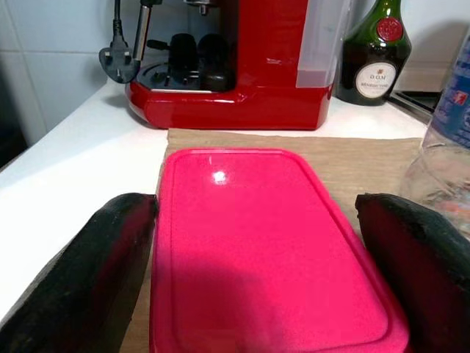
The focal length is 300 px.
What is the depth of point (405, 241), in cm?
7.5
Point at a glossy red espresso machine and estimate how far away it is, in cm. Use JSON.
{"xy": [266, 79], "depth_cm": 32.2}
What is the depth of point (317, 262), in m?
0.09
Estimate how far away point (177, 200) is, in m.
0.11
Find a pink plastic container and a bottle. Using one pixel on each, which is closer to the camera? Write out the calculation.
Pink plastic container: pixel (263, 268), depth ≈ 9.0 cm
Bottle: pixel (377, 45), depth ≈ 41.3 cm
Depths: 9.0 < 41.3
Closer: pink plastic container
